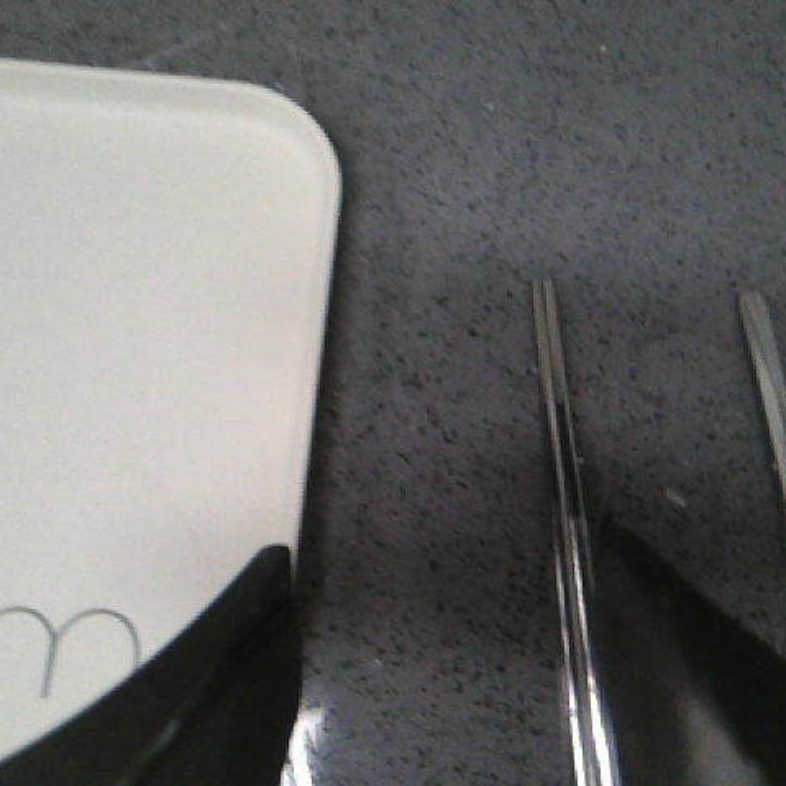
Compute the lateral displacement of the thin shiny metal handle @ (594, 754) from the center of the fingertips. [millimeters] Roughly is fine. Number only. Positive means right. +42
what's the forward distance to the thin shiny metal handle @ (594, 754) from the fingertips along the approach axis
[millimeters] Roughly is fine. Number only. 77
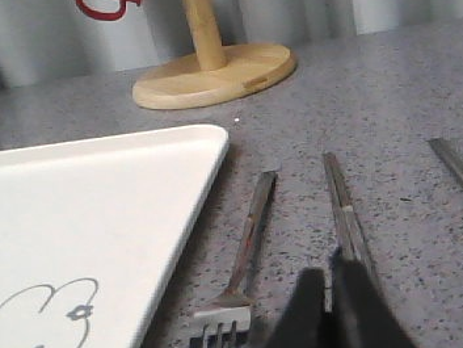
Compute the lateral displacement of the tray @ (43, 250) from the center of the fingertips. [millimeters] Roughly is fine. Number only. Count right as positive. -154
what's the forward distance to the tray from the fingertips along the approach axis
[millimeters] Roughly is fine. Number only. 208
